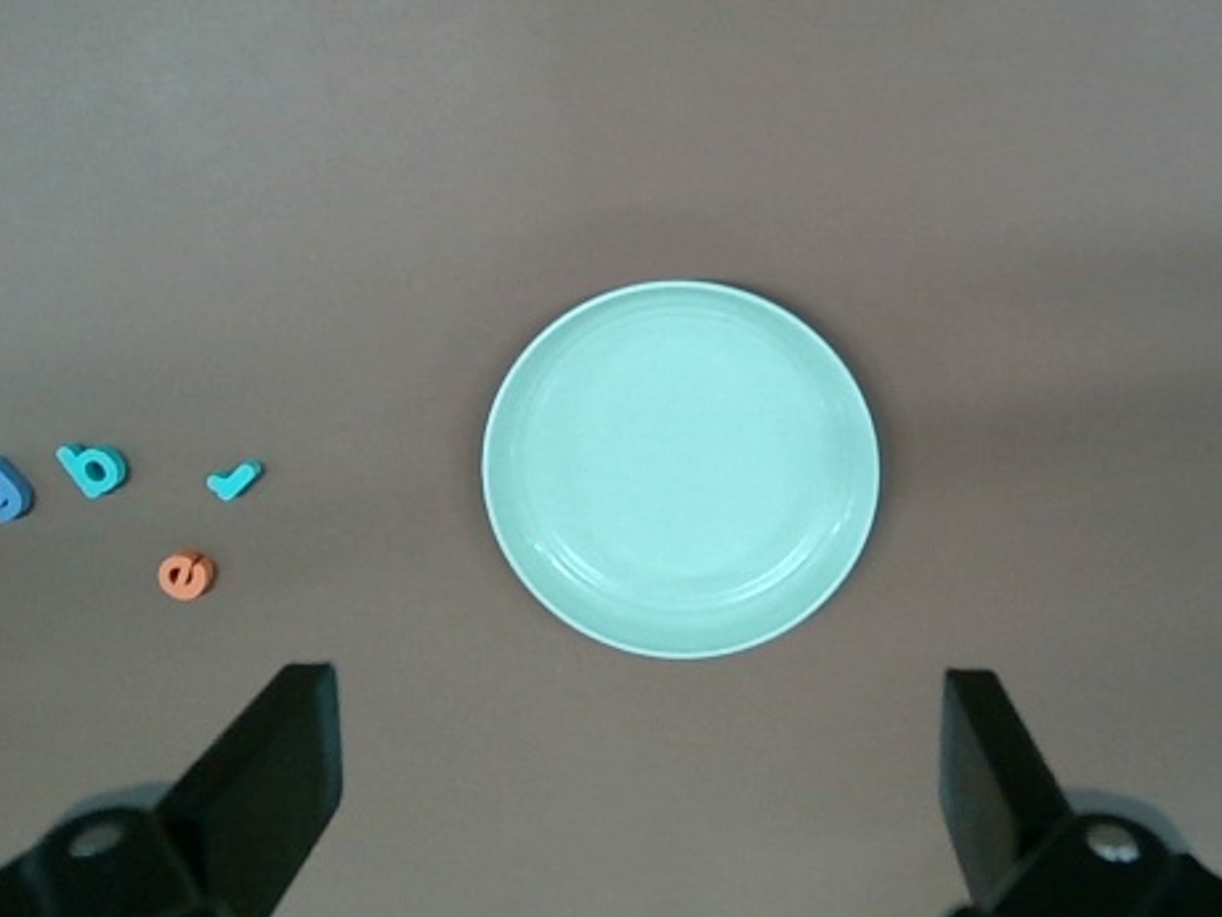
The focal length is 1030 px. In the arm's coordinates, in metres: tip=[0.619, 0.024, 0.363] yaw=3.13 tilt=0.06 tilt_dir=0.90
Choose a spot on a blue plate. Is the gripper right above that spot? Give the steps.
Blue plate: pixel (678, 453)
Spot straight below the gripper: (716, 320)
Error right in the image ≈ -0.020 m
Error up in the image ≈ -0.071 m
Image right, in the arm's axes = (cos(yaw), sin(yaw)) = (cos(3.13), sin(3.13)) = (-1.000, 0.012)
Image up, in the arm's axes = (-sin(yaw), cos(yaw)) = (-0.012, -1.000)
Move = error right * image right + error up * image up = -0.020 * (-1.000, 0.012) + (-0.071) * (-0.012, -1.000) = (0.021, 0.071) m
Goal = tip + move = (0.619, 0.024) + (0.021, 0.071) = (0.640, 0.095) m
Distance to move = sqrt(0.021^2 + 0.071^2) = 0.074 m
Lined up (within 0.02 m)? 0.074 >= 0.02, so no
